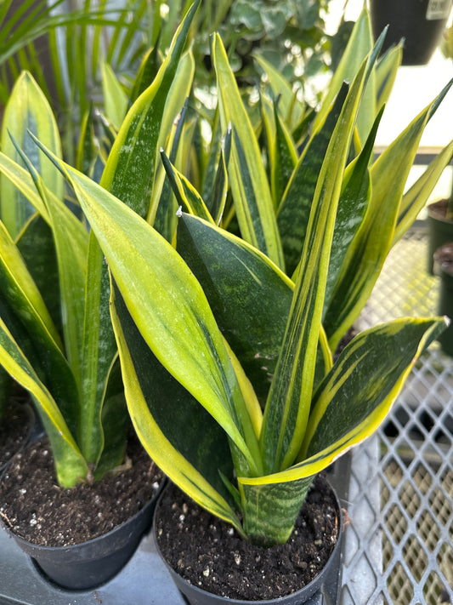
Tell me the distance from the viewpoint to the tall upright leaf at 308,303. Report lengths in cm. Approximately 29.9cm.
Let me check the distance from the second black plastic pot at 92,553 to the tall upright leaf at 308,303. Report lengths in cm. Roughly 24.0cm in a straight line.
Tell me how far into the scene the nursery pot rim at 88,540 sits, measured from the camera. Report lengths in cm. 40.5cm.
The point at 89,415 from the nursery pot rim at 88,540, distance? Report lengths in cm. Approximately 8.2cm.
